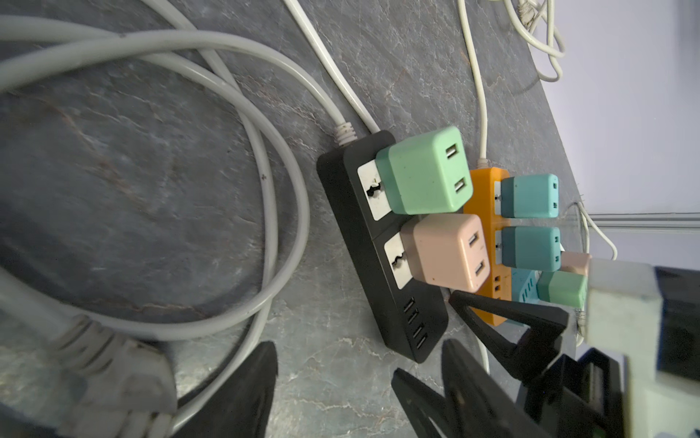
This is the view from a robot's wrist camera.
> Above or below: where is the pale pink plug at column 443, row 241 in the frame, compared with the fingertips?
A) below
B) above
B
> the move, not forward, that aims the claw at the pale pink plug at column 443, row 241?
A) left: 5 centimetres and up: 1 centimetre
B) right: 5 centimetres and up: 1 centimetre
B
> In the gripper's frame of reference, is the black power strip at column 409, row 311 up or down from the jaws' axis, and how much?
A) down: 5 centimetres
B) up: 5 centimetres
A
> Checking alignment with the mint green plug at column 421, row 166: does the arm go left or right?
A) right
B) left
A
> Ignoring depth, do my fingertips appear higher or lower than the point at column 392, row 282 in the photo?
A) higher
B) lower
B
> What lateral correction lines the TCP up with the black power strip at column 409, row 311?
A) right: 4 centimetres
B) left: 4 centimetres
A
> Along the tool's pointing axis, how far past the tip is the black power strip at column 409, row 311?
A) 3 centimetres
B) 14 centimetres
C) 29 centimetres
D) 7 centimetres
D
